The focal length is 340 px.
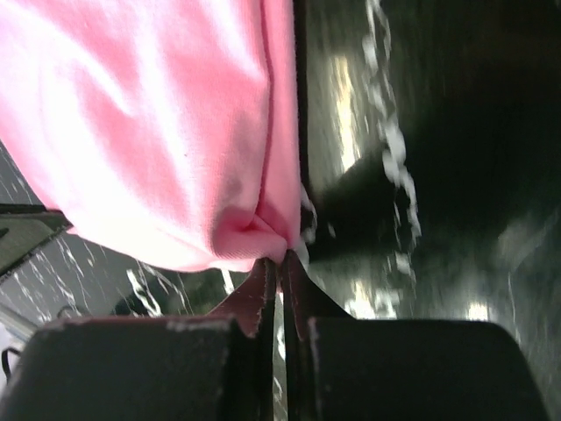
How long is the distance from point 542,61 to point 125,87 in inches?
5.38

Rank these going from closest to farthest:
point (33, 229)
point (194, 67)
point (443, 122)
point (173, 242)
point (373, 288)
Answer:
point (443, 122)
point (194, 67)
point (373, 288)
point (173, 242)
point (33, 229)

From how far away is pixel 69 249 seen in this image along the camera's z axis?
0.948 ft

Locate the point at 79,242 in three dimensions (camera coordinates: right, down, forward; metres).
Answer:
(-0.162, 0.022, 0.270)

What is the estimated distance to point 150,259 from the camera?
0.186m

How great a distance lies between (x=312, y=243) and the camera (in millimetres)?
142

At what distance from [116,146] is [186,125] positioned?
0.154 feet

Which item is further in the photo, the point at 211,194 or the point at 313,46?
the point at 211,194

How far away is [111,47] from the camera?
0.132 meters

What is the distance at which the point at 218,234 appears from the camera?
134 millimetres

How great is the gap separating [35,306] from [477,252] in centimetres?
55.1

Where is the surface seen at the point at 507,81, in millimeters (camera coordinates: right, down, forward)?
(54, -32, 82)

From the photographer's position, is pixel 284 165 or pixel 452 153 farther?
pixel 284 165

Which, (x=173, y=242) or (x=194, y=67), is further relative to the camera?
(x=173, y=242)

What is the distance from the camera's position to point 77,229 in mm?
233

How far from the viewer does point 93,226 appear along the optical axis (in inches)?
8.35

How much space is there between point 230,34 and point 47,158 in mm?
158

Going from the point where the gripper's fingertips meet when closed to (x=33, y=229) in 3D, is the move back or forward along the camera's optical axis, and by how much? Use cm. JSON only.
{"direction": "forward", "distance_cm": 8.0}

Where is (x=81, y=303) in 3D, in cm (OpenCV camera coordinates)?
(-20.8, 9.2, 34.9)

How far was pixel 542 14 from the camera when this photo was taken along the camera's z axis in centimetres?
7.4

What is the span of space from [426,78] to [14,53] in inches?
7.76

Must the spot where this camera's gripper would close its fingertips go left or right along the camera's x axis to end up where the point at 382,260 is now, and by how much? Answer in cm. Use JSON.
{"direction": "right", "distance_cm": 3.9}

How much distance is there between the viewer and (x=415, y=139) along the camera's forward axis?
0.328 feet

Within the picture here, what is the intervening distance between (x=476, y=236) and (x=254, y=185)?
0.249 ft

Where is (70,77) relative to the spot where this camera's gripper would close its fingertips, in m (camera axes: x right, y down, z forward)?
(-0.092, -0.080, 0.000)

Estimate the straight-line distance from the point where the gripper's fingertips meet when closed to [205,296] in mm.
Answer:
82

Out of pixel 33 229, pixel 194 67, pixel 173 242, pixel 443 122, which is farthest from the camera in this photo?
pixel 33 229
